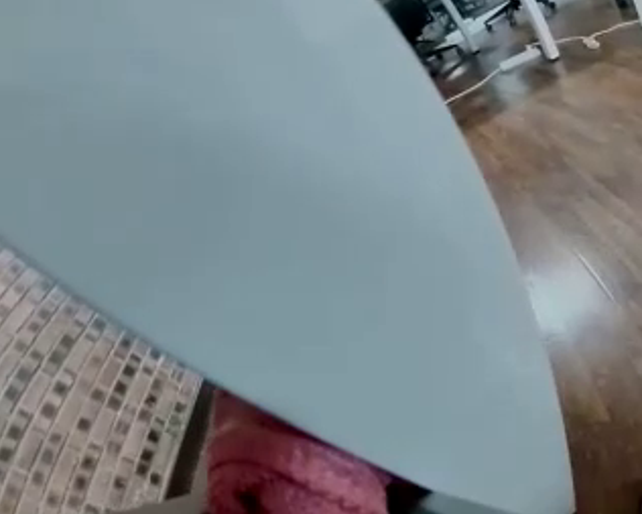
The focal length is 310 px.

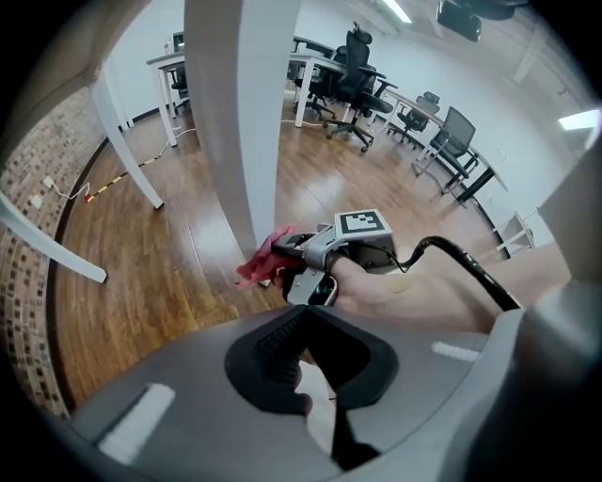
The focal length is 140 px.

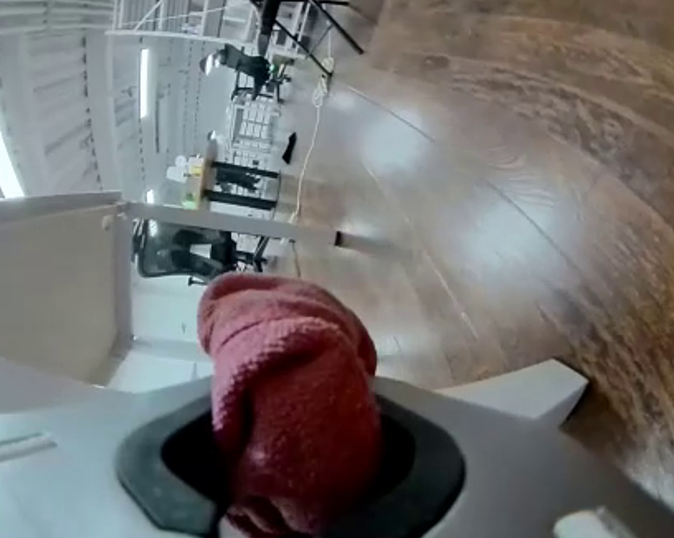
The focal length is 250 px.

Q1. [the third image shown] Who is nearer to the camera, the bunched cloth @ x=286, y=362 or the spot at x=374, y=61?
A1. The bunched cloth @ x=286, y=362 is closest.

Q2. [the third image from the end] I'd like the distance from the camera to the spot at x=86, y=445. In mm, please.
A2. 710 mm or so.

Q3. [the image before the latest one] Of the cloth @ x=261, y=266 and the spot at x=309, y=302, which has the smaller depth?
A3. The spot at x=309, y=302 is the nearer one.

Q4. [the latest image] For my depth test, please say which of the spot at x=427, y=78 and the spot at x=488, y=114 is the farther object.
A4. The spot at x=427, y=78 is more distant.

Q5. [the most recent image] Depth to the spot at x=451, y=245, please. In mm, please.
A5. Around 437 mm.

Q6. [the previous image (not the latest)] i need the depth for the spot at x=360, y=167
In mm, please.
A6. I'd say 1121 mm.

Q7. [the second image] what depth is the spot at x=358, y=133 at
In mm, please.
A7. That's 1288 mm.

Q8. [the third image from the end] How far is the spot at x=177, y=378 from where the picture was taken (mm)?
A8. I'd estimate 1112 mm.

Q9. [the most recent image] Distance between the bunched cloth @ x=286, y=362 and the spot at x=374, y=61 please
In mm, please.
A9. About 966 mm.

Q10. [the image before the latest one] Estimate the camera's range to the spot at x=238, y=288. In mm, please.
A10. 504 mm from the camera.

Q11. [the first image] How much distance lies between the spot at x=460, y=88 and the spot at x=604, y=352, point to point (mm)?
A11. They're about 1899 mm apart.

